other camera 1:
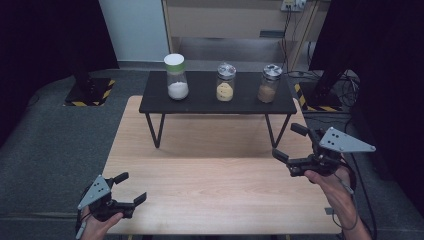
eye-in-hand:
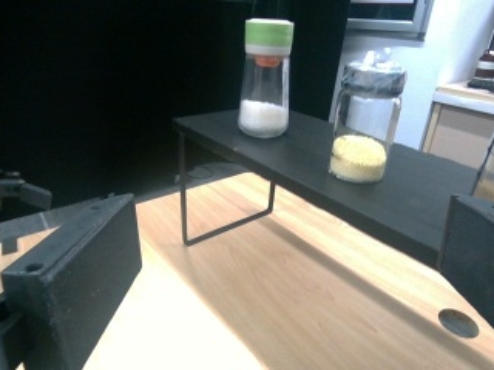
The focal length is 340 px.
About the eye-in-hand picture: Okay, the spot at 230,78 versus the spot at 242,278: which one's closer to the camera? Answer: the spot at 242,278
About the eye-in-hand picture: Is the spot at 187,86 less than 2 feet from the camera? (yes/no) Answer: no
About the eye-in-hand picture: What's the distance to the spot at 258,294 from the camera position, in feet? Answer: 1.7 feet
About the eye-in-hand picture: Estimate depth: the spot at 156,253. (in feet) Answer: 1.9 feet
